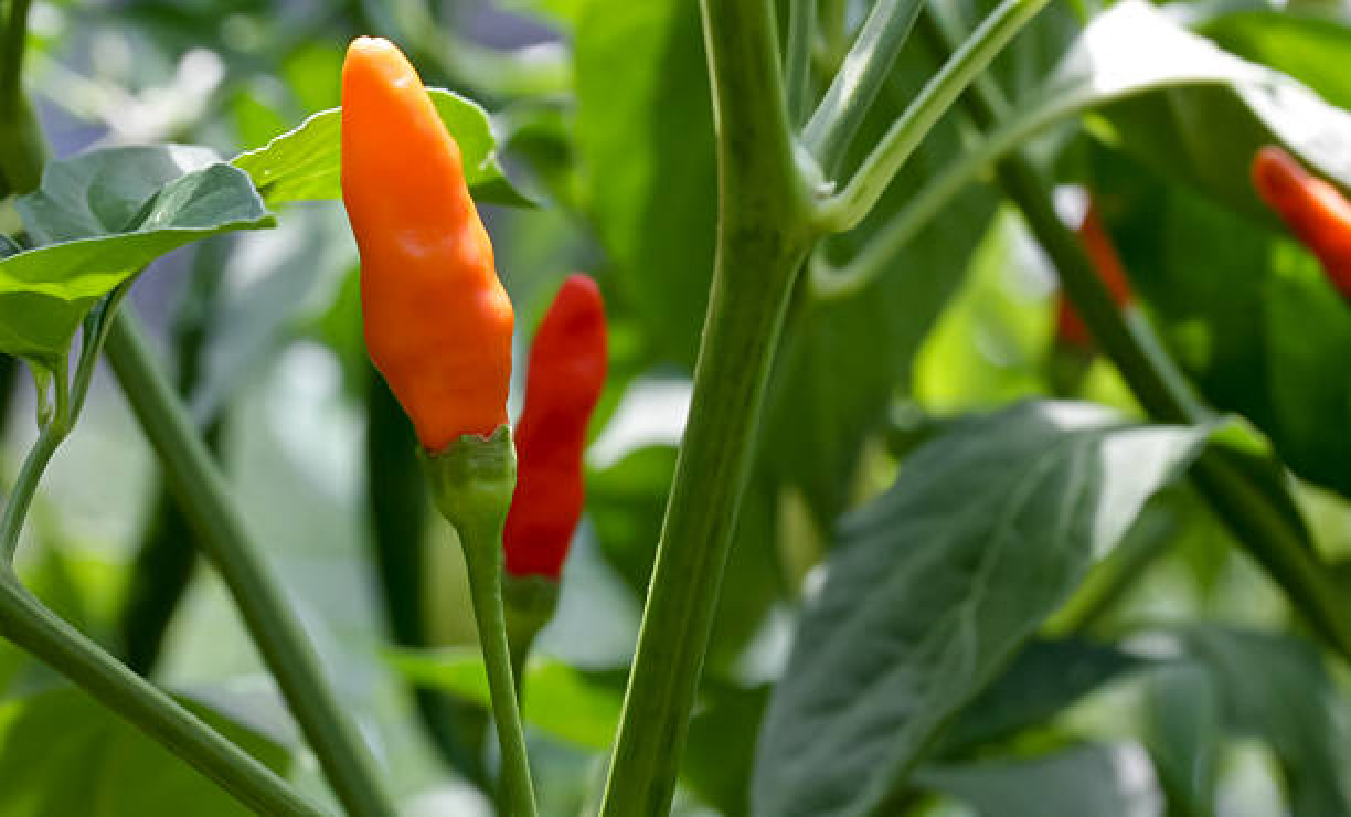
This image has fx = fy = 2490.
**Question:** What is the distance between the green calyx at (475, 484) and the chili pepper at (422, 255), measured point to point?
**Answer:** about 24 mm

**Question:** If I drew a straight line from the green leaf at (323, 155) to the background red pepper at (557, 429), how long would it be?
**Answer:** about 52 mm

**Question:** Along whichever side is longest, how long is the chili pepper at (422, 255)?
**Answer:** about 40 mm

